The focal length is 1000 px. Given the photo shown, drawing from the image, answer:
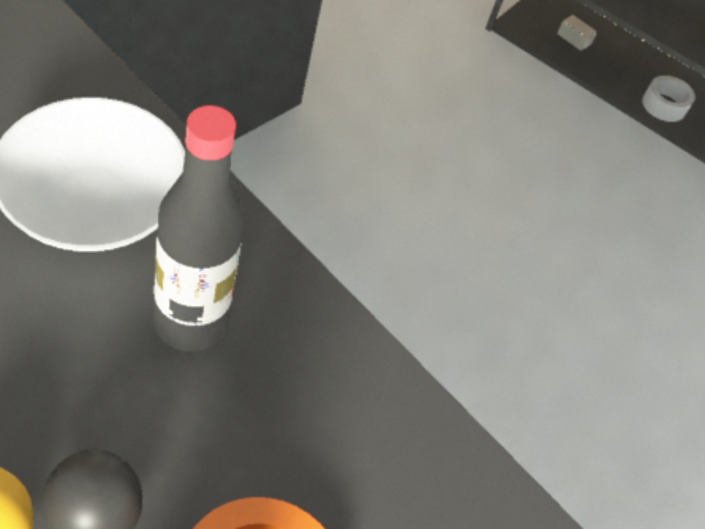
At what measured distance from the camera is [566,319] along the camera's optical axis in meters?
2.049

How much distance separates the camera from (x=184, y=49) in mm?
1794

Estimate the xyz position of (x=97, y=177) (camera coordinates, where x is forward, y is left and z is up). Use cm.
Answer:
(85.7, 22.2, 7.5)

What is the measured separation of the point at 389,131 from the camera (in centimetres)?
225.8

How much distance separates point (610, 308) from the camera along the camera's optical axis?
208.5cm

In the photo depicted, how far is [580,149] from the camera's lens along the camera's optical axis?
2.332m

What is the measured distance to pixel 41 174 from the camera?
844 millimetres

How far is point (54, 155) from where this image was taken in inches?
33.67

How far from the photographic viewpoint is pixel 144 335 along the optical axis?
0.783 metres

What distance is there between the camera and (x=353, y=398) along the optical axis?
787 mm

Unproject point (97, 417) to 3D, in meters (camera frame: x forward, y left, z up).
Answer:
(0.736, 0.188, -0.114)

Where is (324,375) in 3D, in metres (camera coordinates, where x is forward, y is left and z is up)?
(0.794, 0.022, -0.086)
